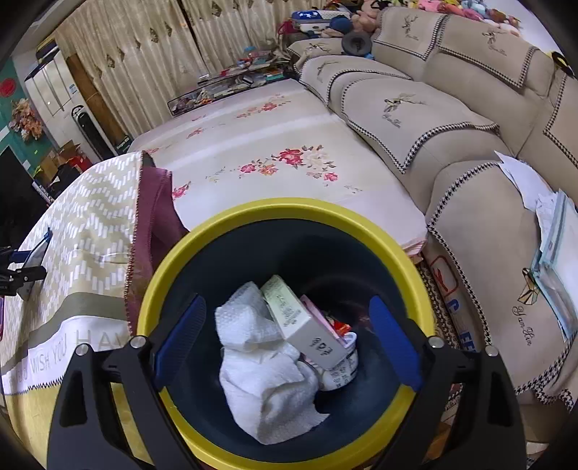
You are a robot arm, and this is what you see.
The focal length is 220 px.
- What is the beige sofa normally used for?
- It is normally used for people to sit on.
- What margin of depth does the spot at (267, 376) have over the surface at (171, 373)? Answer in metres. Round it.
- It's 0.11 m farther away.
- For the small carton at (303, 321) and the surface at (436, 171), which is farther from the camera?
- The more distant is the surface at (436, 171).
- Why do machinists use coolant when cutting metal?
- Coolant carries away heat and reduces friction, which helps the cutting tool last longer.
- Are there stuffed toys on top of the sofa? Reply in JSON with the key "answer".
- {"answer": "yes"}
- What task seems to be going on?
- Putting trash in a bin
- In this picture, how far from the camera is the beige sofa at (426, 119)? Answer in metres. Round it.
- I'd say 0.56 m.
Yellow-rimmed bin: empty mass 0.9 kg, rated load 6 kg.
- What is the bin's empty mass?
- The bin's empty mass is 0.9 kg.
